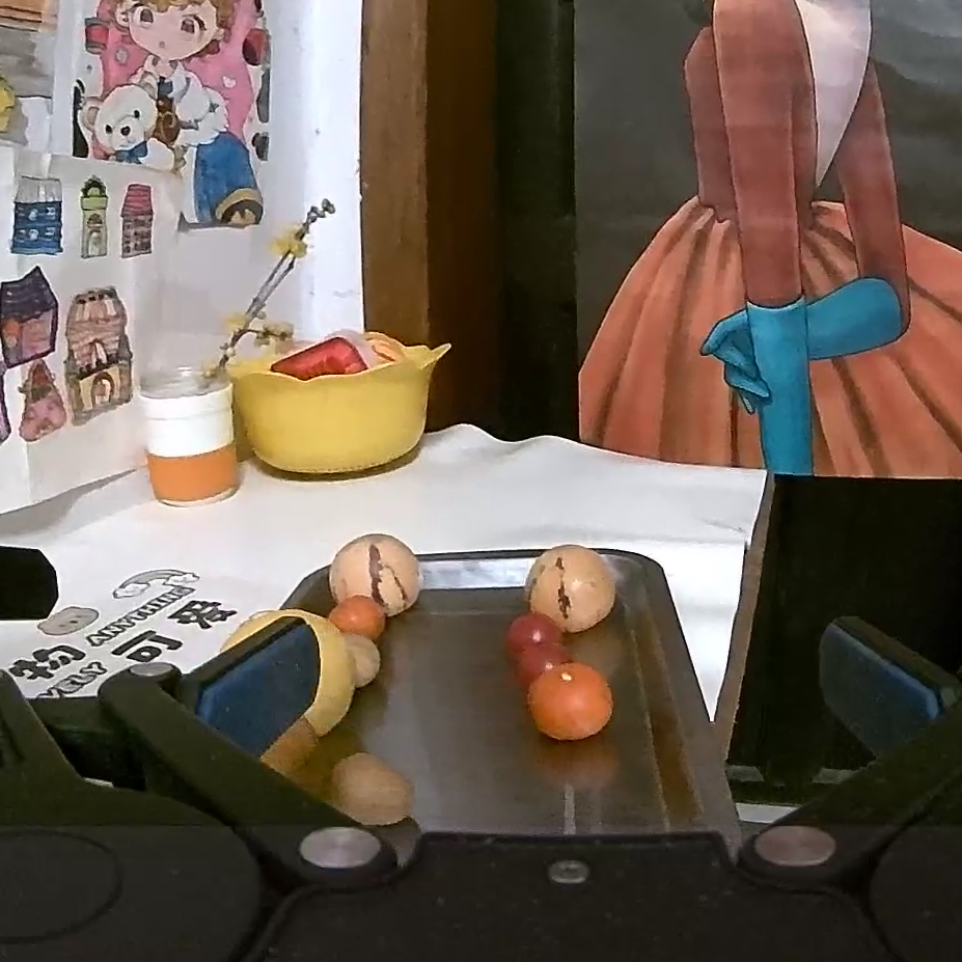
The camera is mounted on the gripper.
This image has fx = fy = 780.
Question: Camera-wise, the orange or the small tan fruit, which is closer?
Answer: Pretty sure it's the small tan fruit.

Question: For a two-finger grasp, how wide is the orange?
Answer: The orange: about 32 mm.

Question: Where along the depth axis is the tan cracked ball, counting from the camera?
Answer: Depth: 388 mm.

